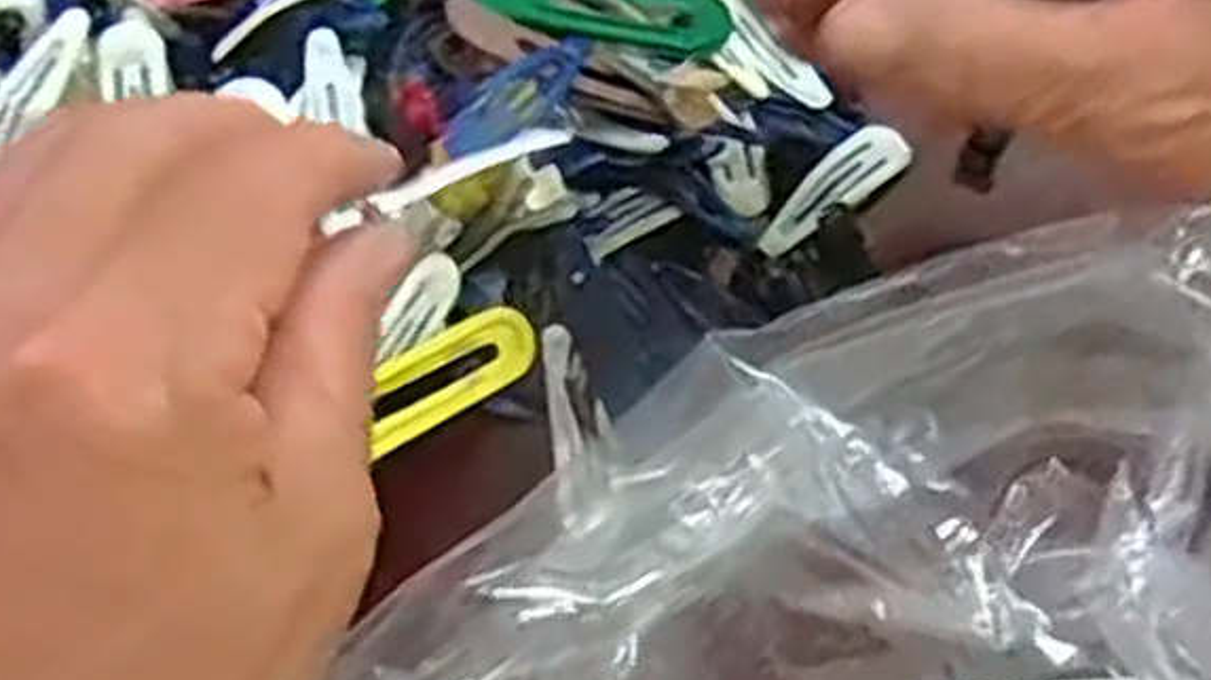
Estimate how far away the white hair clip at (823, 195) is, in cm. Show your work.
Edge pixels: (756, 248), (901, 135)
Real size ~ 4.2 cm
Size in the image = sqrt((901 - 756)**2 + (248 - 135)**2) = 184 px
Focal length ~ 1400 px
Depth = focal length * real size / size in the image = 1400 * 4.2 / 184 = 32.0 cm
